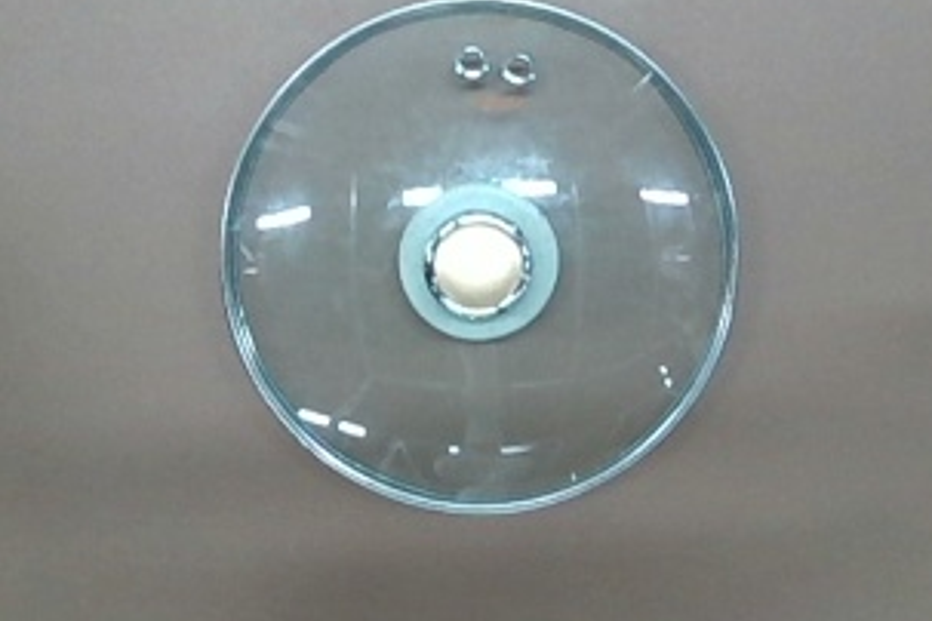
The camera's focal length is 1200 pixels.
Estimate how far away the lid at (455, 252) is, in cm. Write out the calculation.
Physical size ≈ 23.6 cm
Edges: (227, 242), (737, 266)
Apparent size = √((737 − 227)² + (266 − 242)²) = 511 px
Depth = focal length × physical size / apparent size = 1200 × 23.6 / 511 = 55.4 cm
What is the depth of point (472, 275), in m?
0.501
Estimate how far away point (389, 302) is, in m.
0.556
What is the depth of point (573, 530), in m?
0.566
